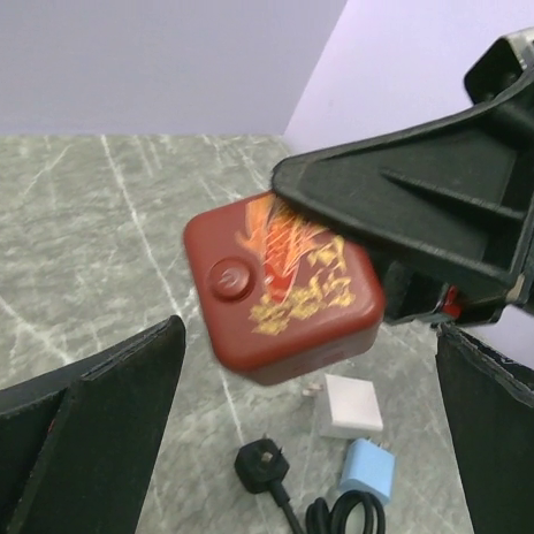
* **distance between the plug located at (262,466) and the dark red socket block located at (290,294) (centimetres):** 25
* **the dark red socket block located at (290,294)_width (centimetres):** 5
* **nearer the camera, the dark red socket block located at (290,294) or the plug located at (262,466):** dark red socket block
